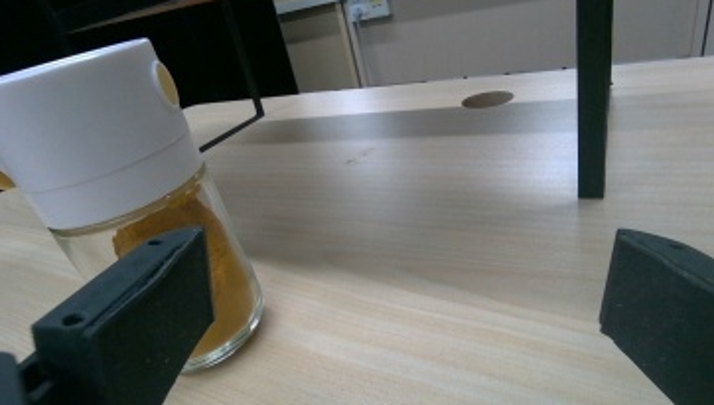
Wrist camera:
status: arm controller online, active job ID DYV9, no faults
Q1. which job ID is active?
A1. DYV9

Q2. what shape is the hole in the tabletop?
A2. Round

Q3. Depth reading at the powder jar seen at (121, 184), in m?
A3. 0.148 m

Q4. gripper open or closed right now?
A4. Open

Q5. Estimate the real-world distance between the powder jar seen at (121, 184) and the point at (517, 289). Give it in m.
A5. 0.169 m

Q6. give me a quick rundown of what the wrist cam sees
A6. A glass jar with a white lid and orange-brown powder inside stands on a light wood-grain table at the left, partly behind a dark gripper finger. The other finger is at the right edge. Further back there are dark frame legs, a round hole in the tabletop and a pale wall with a socket.

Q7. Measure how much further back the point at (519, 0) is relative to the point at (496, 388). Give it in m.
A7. 1.124 m

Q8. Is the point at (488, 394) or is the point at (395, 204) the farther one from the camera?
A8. the point at (395, 204)

